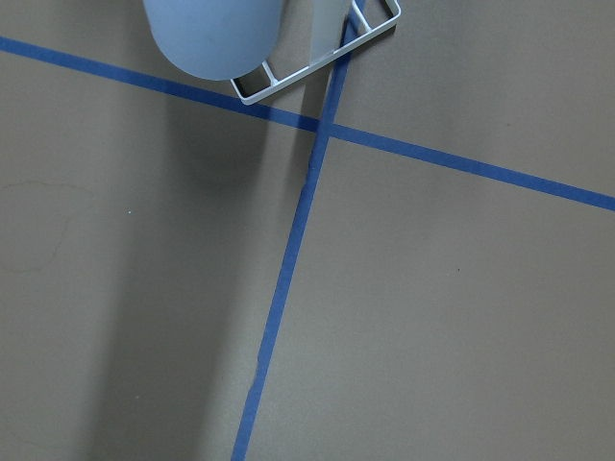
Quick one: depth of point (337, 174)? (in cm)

33.7 centimetres

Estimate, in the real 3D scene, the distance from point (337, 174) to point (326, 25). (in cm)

11.2 centimetres

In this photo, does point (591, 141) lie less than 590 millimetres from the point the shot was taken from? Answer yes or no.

yes

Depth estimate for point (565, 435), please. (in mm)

347 millimetres

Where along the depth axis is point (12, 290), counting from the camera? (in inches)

13.2 inches

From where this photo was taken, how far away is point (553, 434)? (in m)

0.347 metres

